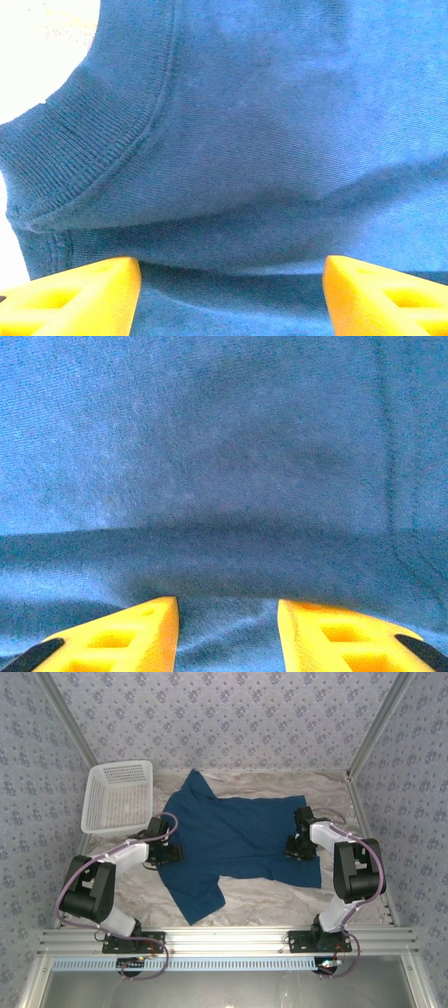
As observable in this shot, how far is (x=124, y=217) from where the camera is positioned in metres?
0.10

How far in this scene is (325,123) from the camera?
10.3 cm

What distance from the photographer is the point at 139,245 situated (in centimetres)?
10.2

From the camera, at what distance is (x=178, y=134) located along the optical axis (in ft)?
0.31

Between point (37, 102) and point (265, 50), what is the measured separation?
0.256ft

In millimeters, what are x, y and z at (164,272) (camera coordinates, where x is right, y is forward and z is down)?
(-24, 106, 40)

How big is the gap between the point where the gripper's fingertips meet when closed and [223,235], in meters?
0.01

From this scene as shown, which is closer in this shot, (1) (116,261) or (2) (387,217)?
(1) (116,261)

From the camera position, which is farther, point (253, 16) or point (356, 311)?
point (253, 16)

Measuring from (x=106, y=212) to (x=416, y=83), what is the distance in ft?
0.42

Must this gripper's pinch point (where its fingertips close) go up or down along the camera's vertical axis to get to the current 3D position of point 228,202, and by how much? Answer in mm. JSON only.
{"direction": "up", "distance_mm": 23}

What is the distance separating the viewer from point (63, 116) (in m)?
0.09

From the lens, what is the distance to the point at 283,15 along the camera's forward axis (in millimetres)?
97

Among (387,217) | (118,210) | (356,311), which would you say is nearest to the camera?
(356,311)

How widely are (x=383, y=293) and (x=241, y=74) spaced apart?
0.08m

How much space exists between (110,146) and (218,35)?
0.171ft

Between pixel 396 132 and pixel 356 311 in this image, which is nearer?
pixel 356 311

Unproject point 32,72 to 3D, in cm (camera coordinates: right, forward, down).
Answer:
(-6.2, 8.7, -3.1)

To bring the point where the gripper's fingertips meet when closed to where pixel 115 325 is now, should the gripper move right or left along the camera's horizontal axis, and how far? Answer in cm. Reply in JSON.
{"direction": "left", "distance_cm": 3.3}

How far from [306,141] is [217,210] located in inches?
1.64

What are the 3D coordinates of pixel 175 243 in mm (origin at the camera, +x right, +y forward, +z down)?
(-19, 102, 28)

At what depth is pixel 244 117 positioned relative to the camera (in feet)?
0.32

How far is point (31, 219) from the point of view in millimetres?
89

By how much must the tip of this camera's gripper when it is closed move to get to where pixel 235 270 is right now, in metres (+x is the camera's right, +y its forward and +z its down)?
(0.002, 0.014, 0.005)

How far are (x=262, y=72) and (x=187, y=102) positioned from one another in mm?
29

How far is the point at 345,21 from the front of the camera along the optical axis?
101 millimetres

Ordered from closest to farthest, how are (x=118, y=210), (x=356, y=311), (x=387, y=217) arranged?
(x=356, y=311), (x=118, y=210), (x=387, y=217)
